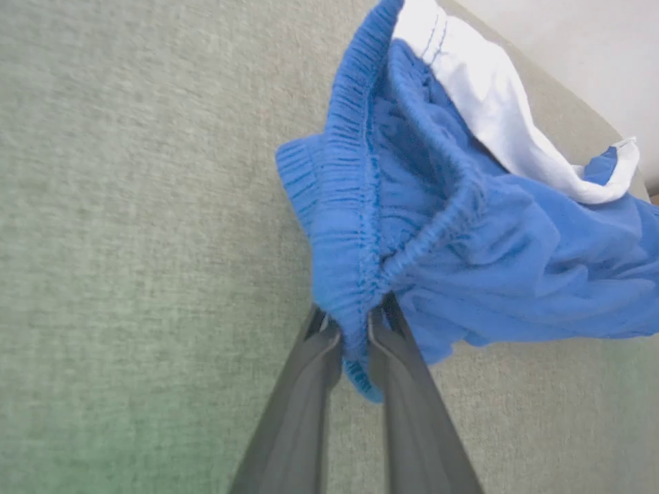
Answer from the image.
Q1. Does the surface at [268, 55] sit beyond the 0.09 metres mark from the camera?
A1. Yes.

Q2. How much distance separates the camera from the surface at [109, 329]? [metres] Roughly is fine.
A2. 0.09 metres.

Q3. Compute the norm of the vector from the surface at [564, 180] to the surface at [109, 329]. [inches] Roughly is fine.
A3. 7 inches.

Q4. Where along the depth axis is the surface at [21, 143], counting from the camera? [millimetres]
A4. 95 millimetres.

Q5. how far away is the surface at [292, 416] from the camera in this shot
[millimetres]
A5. 60 millimetres.

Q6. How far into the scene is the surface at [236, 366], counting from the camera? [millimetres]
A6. 107 millimetres.

